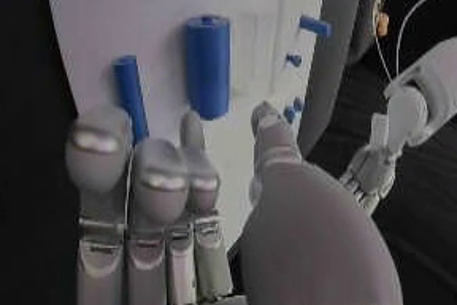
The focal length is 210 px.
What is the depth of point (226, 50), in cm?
13.3
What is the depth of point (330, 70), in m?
0.522
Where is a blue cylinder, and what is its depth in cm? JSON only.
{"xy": [207, 37], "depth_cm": 12.3}
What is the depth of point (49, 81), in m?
0.086
